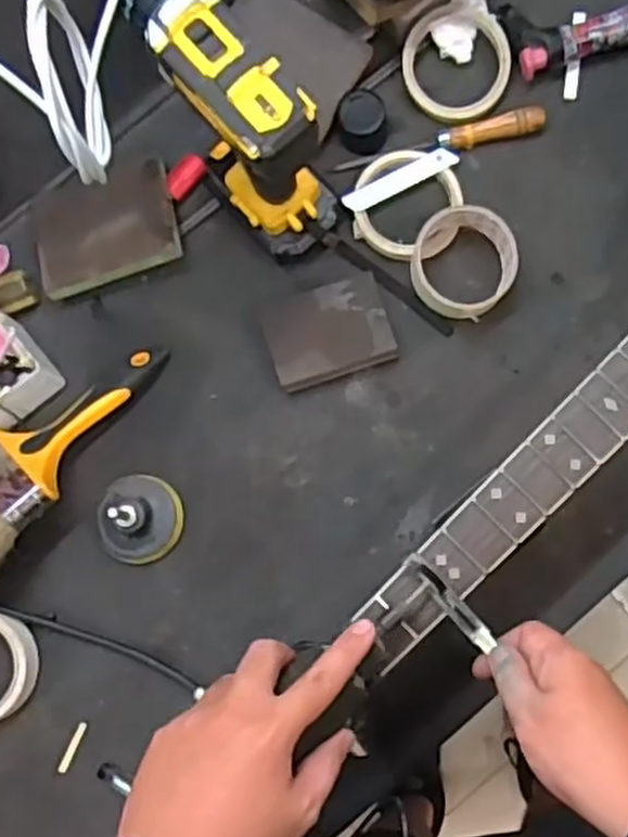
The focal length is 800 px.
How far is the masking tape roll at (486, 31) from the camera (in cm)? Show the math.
Edge pixels: (446, 6), (446, 123)
Real span ≈ 10.1 cm
Span in pixels = 123 - 6 = 117 px
Depth = focal length × real span / span in pixels = 800 × 10.1 / 117 = 69.1 cm
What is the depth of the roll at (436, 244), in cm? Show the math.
Edge pixels: (464, 205), (464, 321)
Real span ≈ 9.5 cm
Span in pixels = 321 - 205 = 116 px
Depth = focal length × real span / span in pixels = 800 × 9.5 / 116 = 65.5 cm
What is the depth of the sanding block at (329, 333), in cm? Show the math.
Edge pixels: (269, 353), (387, 314)
Real span ≈ 10.4 cm
Span in pixels = √((387 - 269)² + (353 - 314)²) = 124 px
Depth = focal length × real span / span in pixels = 800 × 10.4 / 124 = 67.1 cm
